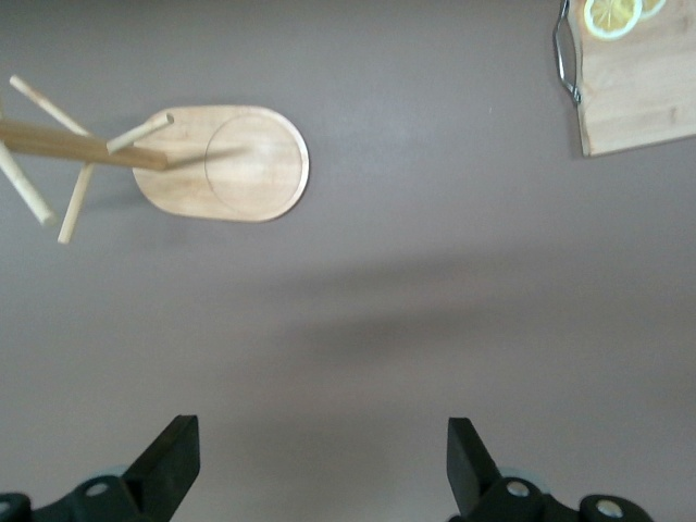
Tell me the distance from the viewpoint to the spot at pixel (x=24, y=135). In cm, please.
27.8 cm
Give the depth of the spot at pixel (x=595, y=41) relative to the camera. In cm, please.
42.3 cm
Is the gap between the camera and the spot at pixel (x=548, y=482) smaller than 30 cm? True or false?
false
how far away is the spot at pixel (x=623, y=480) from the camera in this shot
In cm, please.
53.9 cm
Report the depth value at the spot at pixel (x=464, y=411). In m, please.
0.521 m
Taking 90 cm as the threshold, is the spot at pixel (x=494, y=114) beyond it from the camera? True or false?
false
